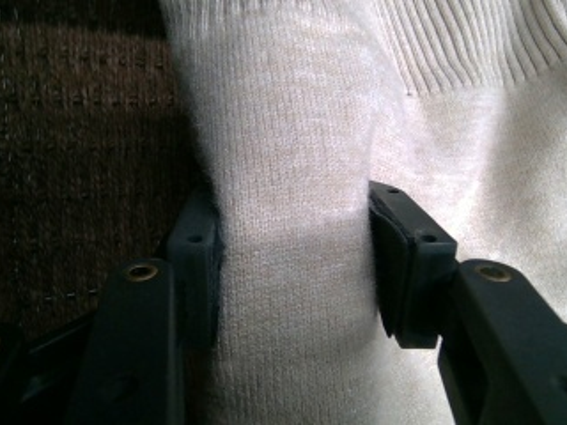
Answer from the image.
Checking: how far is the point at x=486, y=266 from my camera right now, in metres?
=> 0.08 metres
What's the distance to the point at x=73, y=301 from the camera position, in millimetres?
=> 191 millimetres
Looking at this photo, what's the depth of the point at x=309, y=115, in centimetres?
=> 9 centimetres
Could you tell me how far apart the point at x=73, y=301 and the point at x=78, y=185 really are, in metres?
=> 0.06 metres
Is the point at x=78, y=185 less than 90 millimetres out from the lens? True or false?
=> False
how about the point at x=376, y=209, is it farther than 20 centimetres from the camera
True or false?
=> False
